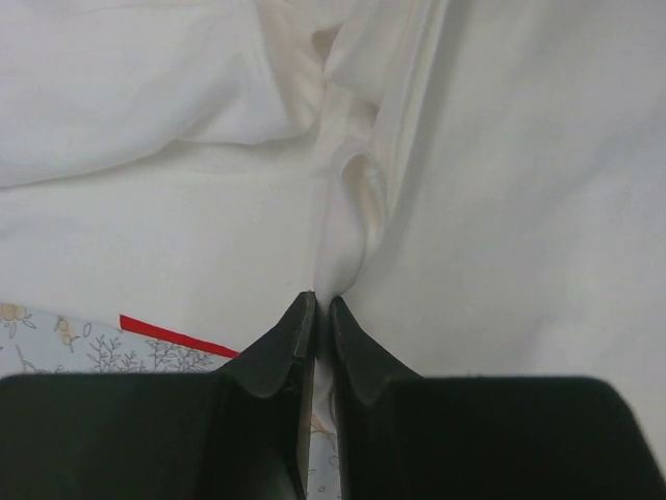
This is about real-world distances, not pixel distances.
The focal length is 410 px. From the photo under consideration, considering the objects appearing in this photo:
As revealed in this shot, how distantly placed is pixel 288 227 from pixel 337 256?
6.5 cm

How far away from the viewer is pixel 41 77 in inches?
9.16

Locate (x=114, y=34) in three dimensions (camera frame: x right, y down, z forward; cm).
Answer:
(-11.3, -11.8, 21.7)

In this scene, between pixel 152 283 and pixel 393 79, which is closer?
pixel 393 79

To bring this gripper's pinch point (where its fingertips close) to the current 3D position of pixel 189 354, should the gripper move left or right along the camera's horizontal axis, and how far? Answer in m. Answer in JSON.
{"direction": "left", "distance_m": 0.073}

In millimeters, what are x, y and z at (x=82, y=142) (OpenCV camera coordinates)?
(-136, -62, 226)

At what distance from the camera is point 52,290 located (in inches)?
9.62

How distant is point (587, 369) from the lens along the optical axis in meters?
0.173

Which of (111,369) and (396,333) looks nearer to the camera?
(396,333)

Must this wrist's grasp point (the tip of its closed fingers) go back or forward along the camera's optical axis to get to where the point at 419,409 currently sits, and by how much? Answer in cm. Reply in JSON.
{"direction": "back", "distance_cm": 11.5}

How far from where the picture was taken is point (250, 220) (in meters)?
0.208

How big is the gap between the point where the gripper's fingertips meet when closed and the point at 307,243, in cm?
5.7

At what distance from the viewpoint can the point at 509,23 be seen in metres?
0.155

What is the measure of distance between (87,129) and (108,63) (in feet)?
0.124

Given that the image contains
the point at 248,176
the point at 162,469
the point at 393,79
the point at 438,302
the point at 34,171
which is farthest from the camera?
the point at 34,171

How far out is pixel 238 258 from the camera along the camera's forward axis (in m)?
0.212

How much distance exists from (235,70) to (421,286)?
127 mm

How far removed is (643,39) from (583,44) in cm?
2.0

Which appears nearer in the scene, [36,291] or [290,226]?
[290,226]

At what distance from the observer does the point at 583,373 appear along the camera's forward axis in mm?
174

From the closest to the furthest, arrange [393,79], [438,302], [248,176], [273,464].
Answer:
1. [273,464]
2. [393,79]
3. [438,302]
4. [248,176]

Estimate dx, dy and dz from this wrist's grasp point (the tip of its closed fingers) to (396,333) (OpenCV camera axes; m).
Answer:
(0.035, 0.019, 0.039)

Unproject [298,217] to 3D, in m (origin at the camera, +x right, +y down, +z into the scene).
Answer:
(-0.013, -0.018, 0.201)

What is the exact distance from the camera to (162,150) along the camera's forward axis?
0.714ft

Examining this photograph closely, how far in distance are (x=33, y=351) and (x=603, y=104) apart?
0.328 meters

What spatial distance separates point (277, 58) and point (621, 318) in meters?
0.182

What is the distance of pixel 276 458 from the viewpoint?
62mm
